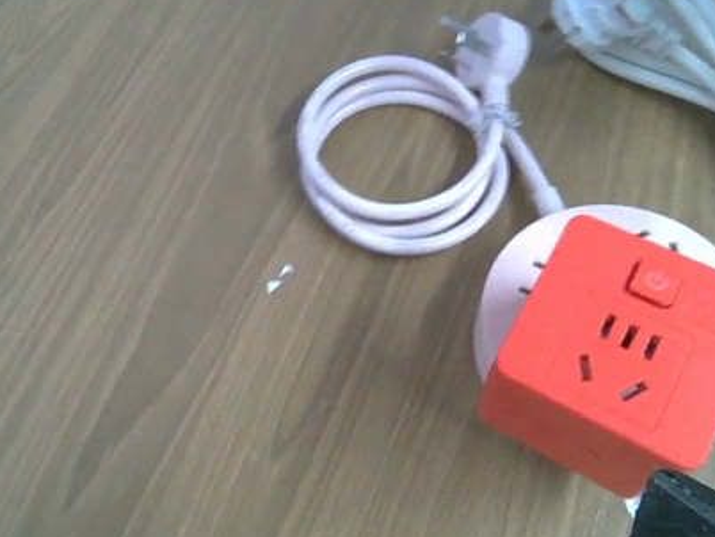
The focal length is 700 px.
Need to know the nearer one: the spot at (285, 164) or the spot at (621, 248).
the spot at (621, 248)
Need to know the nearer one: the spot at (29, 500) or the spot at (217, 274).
the spot at (29, 500)
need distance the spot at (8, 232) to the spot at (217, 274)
114mm
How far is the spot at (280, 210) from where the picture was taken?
332mm
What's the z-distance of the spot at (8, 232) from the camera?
335mm
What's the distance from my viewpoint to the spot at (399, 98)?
351mm
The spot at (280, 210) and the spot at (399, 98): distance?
83mm
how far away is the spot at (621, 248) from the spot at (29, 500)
244mm
